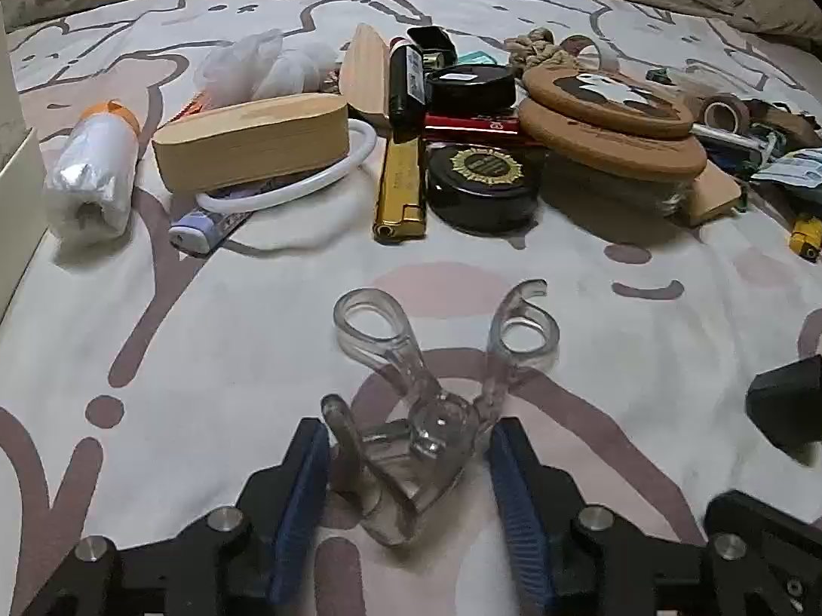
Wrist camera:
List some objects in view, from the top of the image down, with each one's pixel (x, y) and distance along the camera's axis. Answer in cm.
- round wooden coaster: [613, 100]; 19.5 cm
- white plastic ring: [362, 135]; 20.0 cm
- wooden brush: [209, 150]; 16.4 cm
- round wooden coaster: [612, 151]; 16.8 cm
- black tape measure: [480, 189]; 17.5 cm
- yellow lighter: [400, 212]; 17.7 cm

